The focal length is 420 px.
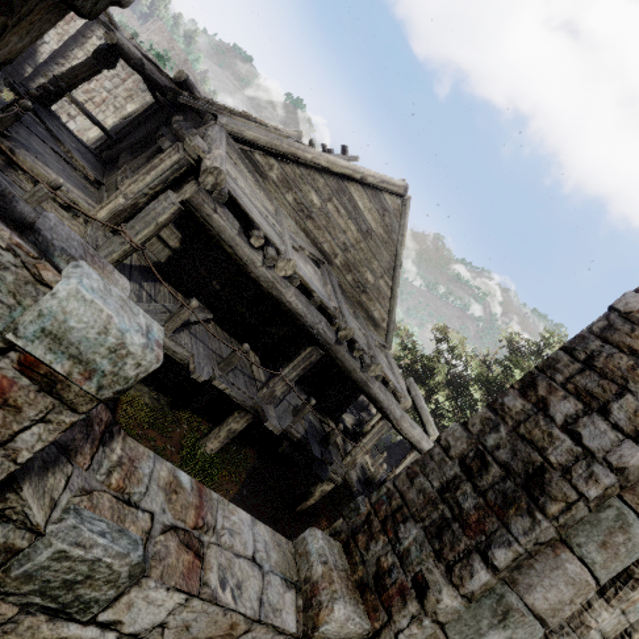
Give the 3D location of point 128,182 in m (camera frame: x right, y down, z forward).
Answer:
(-3.82, -2.77, 8.50)

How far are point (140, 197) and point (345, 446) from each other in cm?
1006

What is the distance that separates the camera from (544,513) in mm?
3583

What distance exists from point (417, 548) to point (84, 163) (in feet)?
34.8

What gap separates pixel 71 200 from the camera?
26.3ft

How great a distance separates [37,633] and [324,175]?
9654mm

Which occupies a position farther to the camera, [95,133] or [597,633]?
[95,133]

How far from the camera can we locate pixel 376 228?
11.6m

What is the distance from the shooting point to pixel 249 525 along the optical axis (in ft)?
12.2

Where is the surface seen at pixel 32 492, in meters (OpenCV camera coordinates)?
(-1.46, 0.88, 2.20)

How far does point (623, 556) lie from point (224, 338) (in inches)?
341

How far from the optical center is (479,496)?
3.99 metres

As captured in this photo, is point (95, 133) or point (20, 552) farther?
point (95, 133)

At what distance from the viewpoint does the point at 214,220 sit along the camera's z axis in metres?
7.38

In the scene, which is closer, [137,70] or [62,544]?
[62,544]

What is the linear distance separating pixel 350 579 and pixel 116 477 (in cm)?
254

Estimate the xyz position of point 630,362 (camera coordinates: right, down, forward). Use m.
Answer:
(3.00, 0.41, 3.97)

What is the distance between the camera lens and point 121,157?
1155 centimetres

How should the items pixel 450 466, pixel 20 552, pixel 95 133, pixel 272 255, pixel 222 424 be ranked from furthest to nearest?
pixel 95 133
pixel 222 424
pixel 272 255
pixel 450 466
pixel 20 552

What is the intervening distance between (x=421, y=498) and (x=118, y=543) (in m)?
2.87

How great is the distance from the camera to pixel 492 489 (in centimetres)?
396

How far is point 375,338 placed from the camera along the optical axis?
1282 cm

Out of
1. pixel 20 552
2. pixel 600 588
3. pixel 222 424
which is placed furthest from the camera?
pixel 222 424
